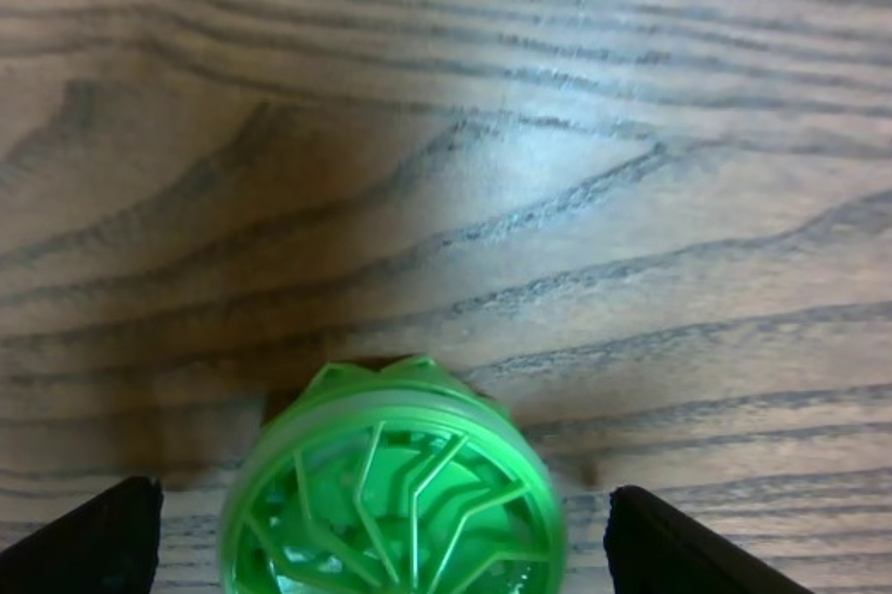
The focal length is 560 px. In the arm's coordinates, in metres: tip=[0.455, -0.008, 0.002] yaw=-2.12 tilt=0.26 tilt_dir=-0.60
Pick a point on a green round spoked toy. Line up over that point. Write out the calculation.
Green round spoked toy: at (393, 502)
Where the gripper would land: (381, 504)
Error right in the image ≈ 0.001 m
Error up in the image ≈ 0.009 m
Image right, in the arm's axes = (cos(yaw), sin(yaw)) = (cos(-2.12), sin(-2.12)) = (-0.522, -0.853)
Image up, in the arm's axes = (-sin(yaw), cos(yaw)) = (0.853, -0.522)
Move = error right × image right + error up × image up = 0.001 × (-0.522, -0.853) + 0.009 × (0.853, -0.522) = (0.007, -0.006) m
New position = tip + move = (0.455, -0.008) + (0.007, -0.006) = (0.462, -0.014) m
Distance to move = √(0.007² + (-0.006)²) = 0.009 m
Lined up to begin with (within 0.02 m)? 0.009 < 0.02, so yes
